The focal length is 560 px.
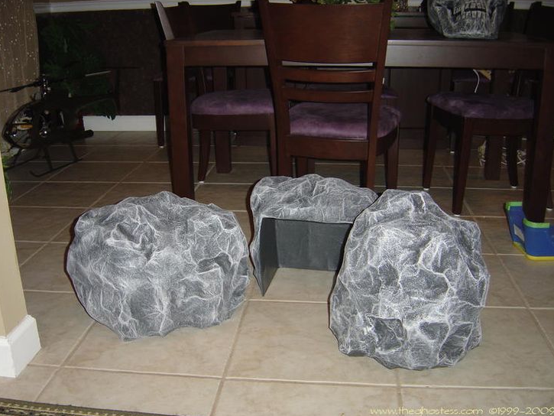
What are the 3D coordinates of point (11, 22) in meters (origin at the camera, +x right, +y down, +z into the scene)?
(-1.54, -1.07, 3.24)

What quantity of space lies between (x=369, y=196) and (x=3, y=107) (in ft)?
7.89

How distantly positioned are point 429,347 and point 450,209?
122cm

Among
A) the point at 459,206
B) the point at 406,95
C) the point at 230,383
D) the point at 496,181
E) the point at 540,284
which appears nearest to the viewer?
the point at 230,383

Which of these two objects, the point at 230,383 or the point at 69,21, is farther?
the point at 69,21

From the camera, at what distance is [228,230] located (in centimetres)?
159

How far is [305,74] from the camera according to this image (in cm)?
190

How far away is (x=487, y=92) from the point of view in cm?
332

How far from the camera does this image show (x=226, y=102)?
97.3 inches

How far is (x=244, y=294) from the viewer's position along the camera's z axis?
5.58ft

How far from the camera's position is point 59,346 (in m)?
1.52

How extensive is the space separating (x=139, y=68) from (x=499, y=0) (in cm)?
263

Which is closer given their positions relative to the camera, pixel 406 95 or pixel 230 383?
pixel 230 383

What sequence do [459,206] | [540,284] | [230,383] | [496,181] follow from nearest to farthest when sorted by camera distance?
[230,383]
[540,284]
[459,206]
[496,181]

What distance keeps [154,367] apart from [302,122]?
42.0 inches

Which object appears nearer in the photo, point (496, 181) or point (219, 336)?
point (219, 336)

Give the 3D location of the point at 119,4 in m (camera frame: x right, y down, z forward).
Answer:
(-1.09, -1.41, 3.87)

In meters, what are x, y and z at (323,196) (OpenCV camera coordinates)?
(0.15, -0.03, 1.75)

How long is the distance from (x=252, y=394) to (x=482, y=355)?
0.61 metres

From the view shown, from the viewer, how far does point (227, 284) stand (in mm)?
1593

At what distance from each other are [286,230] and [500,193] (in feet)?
4.44

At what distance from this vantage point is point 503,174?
9.72ft

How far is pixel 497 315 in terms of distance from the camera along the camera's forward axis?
5.40 ft
